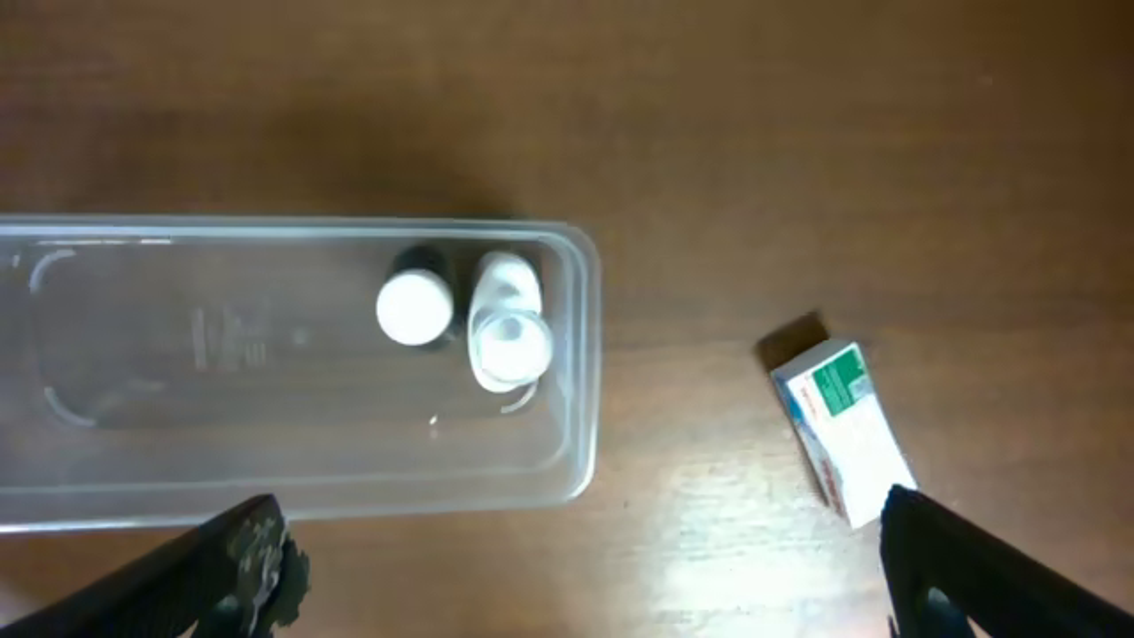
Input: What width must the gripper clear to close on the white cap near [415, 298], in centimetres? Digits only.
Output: 3.1
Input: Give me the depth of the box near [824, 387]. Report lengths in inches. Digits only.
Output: 14.3
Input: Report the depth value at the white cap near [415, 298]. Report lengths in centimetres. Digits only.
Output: 23.5
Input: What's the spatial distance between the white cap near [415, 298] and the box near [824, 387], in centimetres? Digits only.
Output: 26.6
